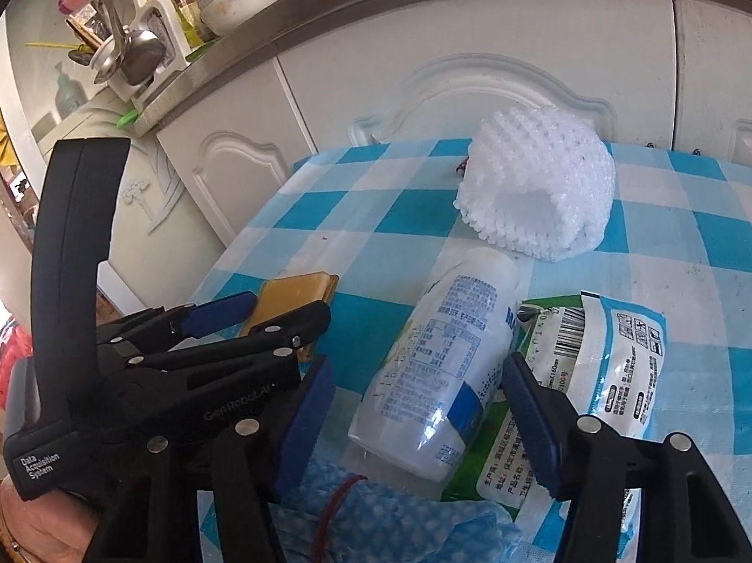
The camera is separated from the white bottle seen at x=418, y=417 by 9.5 centimetres.
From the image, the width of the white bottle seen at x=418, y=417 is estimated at 4.0 centimetres.
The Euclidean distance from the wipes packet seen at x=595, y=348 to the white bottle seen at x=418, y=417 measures 7.0 centimetres.
